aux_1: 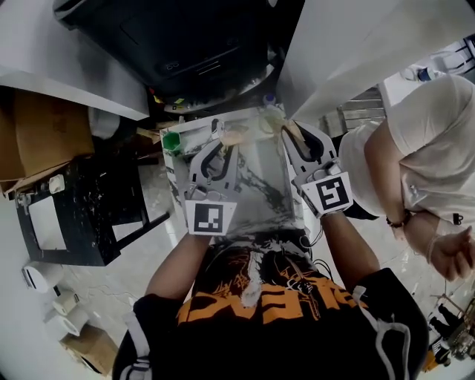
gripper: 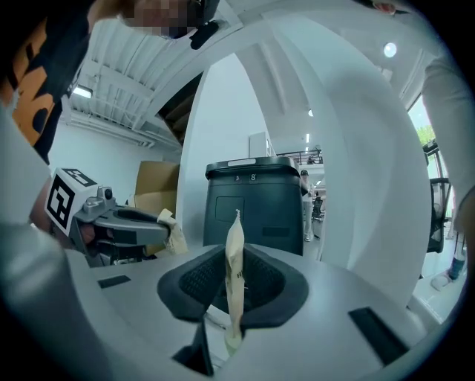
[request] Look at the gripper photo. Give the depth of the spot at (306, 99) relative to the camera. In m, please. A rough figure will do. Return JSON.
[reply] {"answer_m": 2.8}
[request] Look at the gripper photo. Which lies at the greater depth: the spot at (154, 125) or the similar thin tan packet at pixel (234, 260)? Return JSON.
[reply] {"answer": "spot at (154, 125)"}
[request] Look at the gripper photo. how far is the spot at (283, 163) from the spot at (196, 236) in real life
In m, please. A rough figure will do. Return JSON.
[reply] {"answer_m": 0.8}
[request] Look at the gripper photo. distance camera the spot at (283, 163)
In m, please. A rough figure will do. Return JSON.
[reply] {"answer_m": 0.4}
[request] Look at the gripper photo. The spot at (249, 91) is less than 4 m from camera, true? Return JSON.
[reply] {"answer": true}
